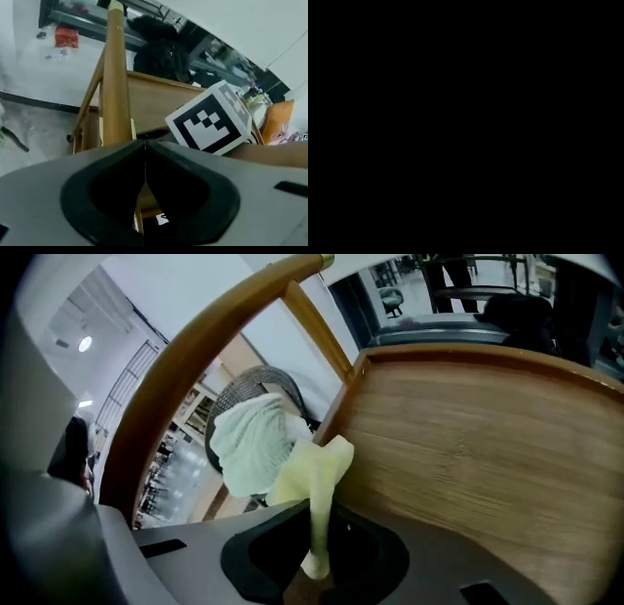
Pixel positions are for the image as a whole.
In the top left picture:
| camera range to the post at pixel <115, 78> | 5.6 inches. |
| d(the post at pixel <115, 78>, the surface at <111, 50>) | 1.6 inches. |
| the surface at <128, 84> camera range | 12.7 inches. |
